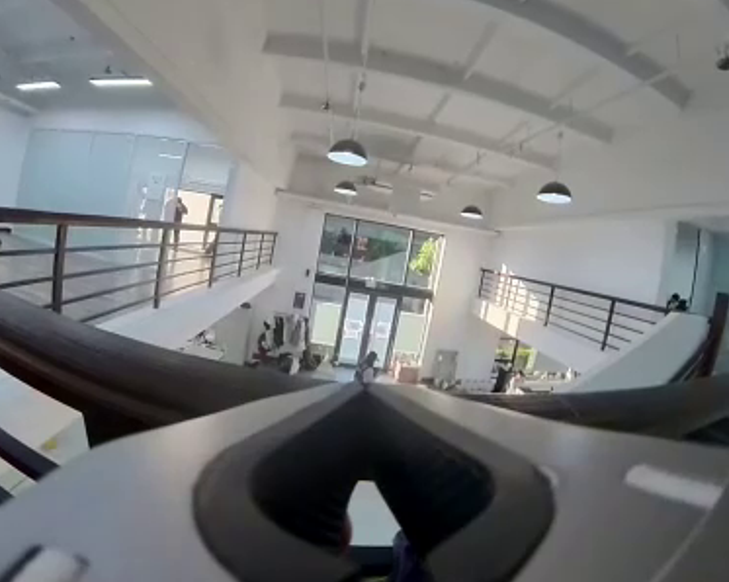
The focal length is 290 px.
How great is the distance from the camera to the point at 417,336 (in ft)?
25.643

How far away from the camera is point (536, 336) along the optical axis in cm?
501.1

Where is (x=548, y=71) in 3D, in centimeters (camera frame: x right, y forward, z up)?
(222.4, 261.8, 255.6)

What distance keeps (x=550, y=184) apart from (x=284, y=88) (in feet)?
14.057

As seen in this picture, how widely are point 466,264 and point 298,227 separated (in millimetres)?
4283

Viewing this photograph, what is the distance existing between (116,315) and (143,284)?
420 millimetres

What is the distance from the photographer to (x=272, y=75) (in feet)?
11.810

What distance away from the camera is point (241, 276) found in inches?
193.63

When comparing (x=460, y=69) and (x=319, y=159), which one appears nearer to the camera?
(x=460, y=69)

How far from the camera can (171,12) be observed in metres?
1.333

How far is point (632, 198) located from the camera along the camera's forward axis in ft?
10.625

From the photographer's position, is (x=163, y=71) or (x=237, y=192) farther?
(x=237, y=192)

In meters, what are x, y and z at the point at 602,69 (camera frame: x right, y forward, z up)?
(2.733, 2.246, 2.411)

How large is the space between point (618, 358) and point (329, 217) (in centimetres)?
627.3

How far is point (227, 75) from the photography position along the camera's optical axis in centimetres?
250.6

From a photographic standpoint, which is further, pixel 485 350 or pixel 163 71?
pixel 485 350

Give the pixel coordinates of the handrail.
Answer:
(36, 332)

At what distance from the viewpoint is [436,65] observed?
3.052 metres
